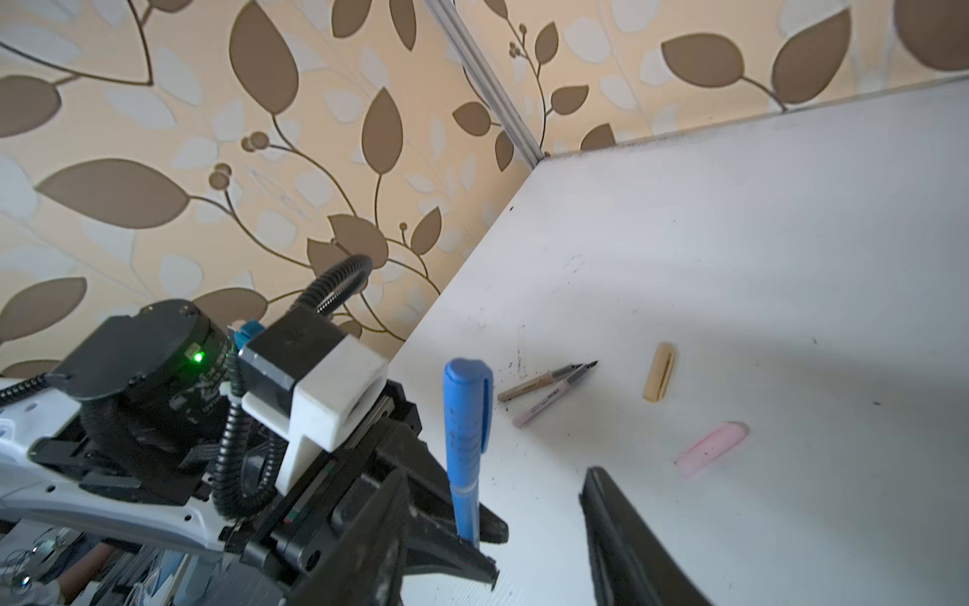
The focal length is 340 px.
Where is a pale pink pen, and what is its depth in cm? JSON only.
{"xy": [563, 386], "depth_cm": 39.0}
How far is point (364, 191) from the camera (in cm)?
68.9
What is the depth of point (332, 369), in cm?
12.9
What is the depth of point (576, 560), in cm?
28.8
